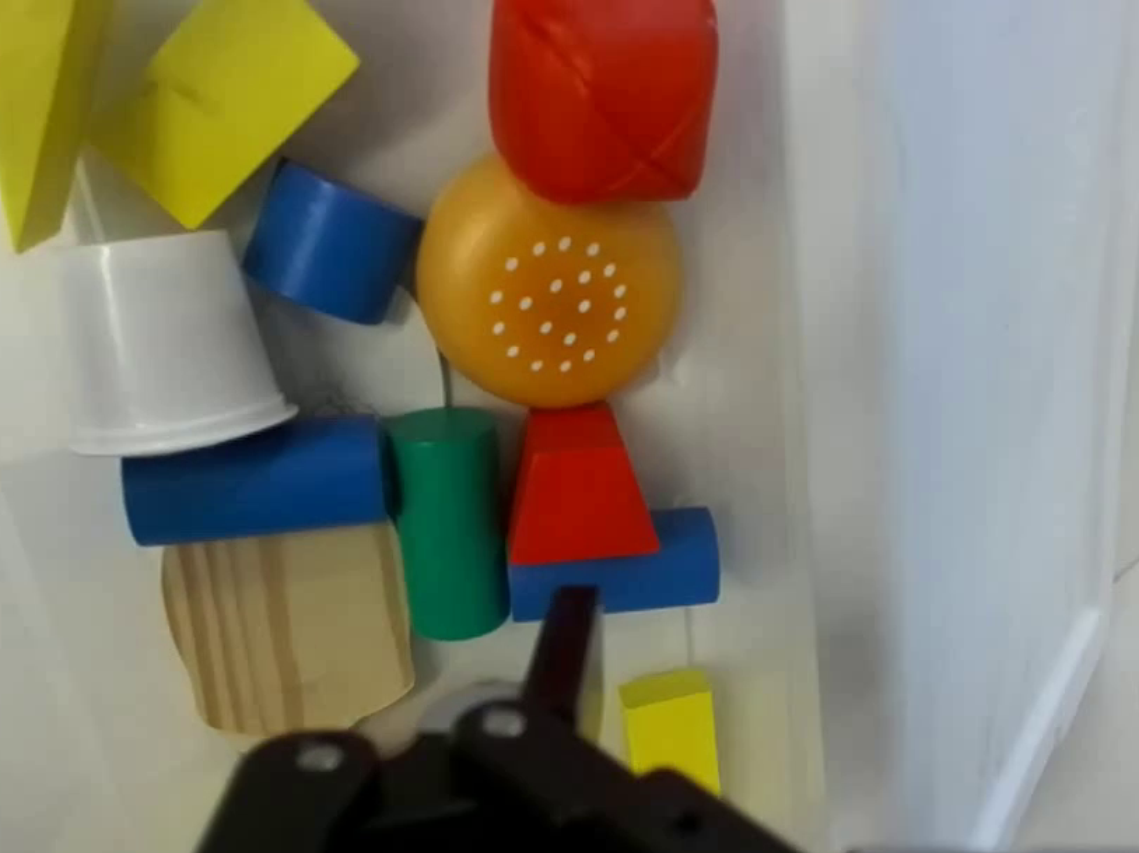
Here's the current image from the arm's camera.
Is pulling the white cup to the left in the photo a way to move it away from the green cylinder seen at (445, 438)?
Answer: yes
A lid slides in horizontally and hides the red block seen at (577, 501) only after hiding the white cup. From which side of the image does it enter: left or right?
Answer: left
